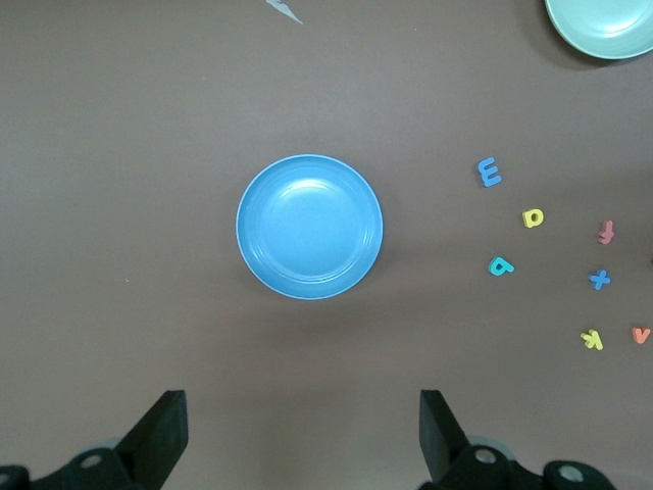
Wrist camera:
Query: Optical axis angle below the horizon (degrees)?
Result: 80
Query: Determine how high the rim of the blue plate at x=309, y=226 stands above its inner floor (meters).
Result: 0.019
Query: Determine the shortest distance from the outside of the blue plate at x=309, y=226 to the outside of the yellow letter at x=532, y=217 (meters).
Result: 0.203
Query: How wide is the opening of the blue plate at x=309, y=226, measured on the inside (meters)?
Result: 0.186
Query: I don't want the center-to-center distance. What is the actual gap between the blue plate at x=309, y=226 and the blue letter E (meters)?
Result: 0.147
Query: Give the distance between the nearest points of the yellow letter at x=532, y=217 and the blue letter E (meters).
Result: 0.057
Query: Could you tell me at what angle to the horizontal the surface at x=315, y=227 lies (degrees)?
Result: 0
